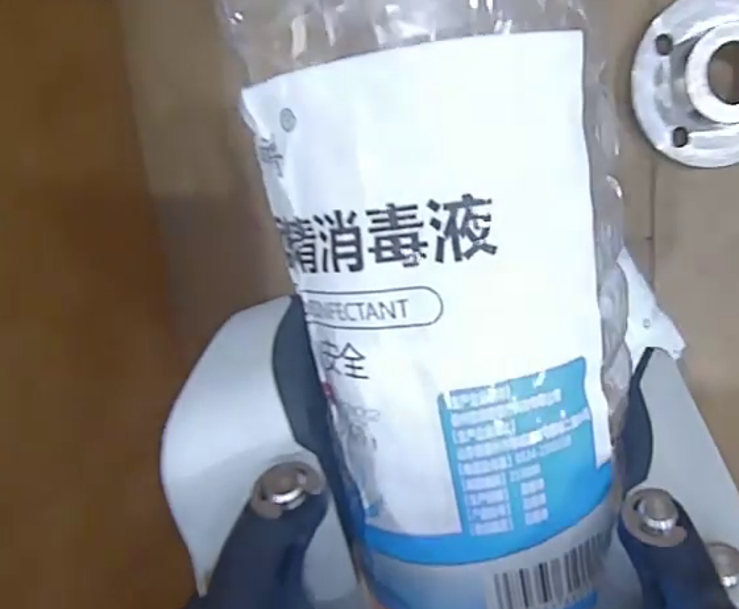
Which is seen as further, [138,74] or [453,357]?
[138,74]

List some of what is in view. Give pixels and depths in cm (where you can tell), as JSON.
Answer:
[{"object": "clear labelled bottle", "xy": [411, 121]}, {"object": "small metal flange", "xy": [714, 78], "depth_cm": 20.4}]

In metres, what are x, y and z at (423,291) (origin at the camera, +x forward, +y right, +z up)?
(0.089, 0.008, 0.002)

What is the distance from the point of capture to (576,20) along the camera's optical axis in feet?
0.29

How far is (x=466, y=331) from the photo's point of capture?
9.0 centimetres

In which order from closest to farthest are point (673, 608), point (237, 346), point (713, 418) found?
point (673, 608), point (237, 346), point (713, 418)

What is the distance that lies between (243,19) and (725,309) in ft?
0.65

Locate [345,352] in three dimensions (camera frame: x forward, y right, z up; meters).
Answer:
(0.098, -0.003, -0.007)

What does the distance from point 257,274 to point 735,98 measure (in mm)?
180

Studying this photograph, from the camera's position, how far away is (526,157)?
87 mm

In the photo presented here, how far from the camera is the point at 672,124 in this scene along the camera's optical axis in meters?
0.21

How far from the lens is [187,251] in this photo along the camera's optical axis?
0.805 feet

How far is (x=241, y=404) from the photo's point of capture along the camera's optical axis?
104 millimetres

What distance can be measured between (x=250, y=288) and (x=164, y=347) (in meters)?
0.04

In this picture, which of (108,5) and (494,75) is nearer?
(494,75)

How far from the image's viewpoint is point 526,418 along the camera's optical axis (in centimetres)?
9.2

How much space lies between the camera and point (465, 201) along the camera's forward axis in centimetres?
8.7

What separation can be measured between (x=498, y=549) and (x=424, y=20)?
0.257ft
